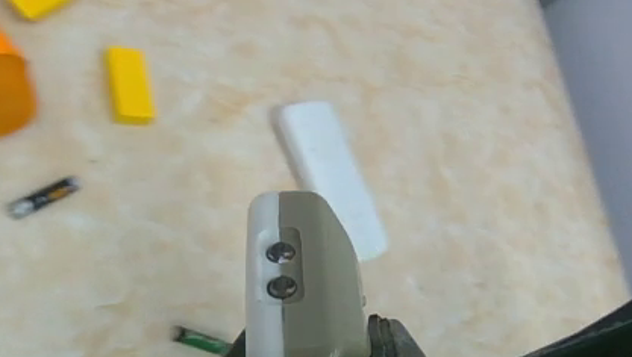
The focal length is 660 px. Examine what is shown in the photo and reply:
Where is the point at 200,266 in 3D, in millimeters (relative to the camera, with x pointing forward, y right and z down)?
(428, -76, 59)

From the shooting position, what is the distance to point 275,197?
12.3 cm

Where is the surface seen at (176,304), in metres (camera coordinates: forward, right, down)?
(0.407, -0.088, 0.080)

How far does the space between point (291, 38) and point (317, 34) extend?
34 mm

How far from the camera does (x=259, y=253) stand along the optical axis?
0.115 meters

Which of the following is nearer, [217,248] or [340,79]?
[217,248]

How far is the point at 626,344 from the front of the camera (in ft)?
0.863

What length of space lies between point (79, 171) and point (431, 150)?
1.131 feet

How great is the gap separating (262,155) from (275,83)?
70 mm

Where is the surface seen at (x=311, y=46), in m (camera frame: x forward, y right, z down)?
(0.583, -0.004, -0.113)

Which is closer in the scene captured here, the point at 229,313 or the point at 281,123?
the point at 229,313

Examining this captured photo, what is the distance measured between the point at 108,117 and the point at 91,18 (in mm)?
73

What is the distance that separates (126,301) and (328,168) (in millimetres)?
193

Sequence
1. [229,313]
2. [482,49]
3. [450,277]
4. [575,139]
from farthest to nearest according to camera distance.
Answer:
1. [575,139]
2. [482,49]
3. [450,277]
4. [229,313]

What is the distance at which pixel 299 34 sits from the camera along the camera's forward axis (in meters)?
0.580

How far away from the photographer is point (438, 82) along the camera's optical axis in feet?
2.252

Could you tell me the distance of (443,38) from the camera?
724mm

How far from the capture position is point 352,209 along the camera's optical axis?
20.19 inches

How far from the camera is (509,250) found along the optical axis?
0.656 metres

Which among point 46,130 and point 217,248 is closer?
point 46,130

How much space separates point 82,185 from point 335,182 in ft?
0.634

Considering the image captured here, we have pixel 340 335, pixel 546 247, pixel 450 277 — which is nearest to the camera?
pixel 340 335

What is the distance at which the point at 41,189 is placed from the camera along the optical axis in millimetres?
383
